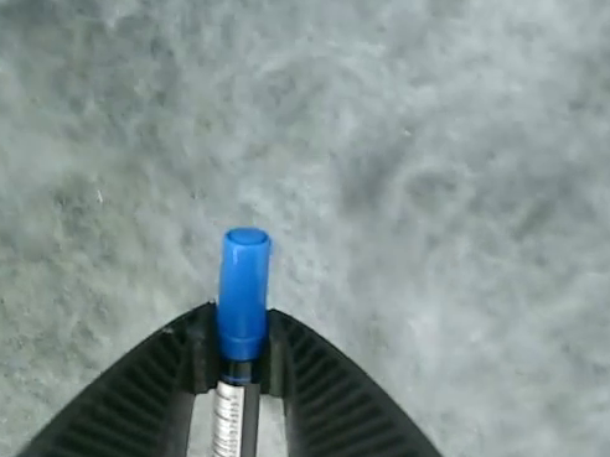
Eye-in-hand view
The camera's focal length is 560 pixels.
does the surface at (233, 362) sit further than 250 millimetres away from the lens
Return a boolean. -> false
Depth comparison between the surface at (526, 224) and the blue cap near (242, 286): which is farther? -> the surface at (526, 224)
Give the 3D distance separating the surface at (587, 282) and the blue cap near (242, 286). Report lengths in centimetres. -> 11.4 centimetres
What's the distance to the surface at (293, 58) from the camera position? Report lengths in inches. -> 5.7 inches
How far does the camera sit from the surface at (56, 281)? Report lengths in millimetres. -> 176 millimetres
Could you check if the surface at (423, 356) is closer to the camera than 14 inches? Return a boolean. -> true
